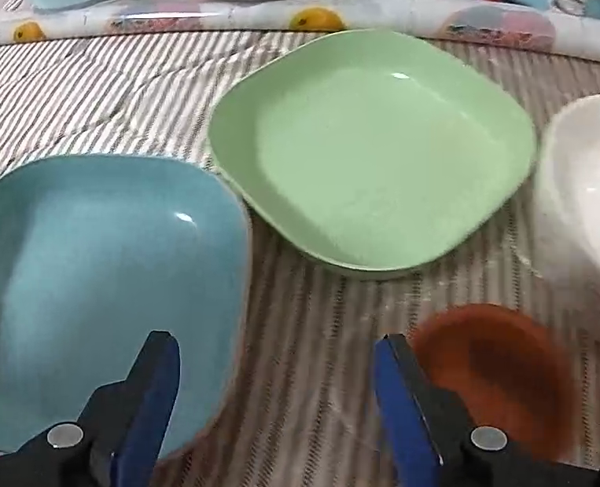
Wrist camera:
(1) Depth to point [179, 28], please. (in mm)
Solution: Point [179, 28] sits about 320 millimetres away.
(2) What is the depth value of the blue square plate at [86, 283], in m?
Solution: It's about 0.206 metres away.
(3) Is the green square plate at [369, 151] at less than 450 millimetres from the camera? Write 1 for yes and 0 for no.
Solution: 1
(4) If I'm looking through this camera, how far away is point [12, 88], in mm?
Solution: Close to 316 millimetres.
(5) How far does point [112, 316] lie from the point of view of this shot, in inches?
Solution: I'd estimate 7.8 inches.
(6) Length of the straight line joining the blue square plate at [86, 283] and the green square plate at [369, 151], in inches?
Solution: 6.2 inches or so.
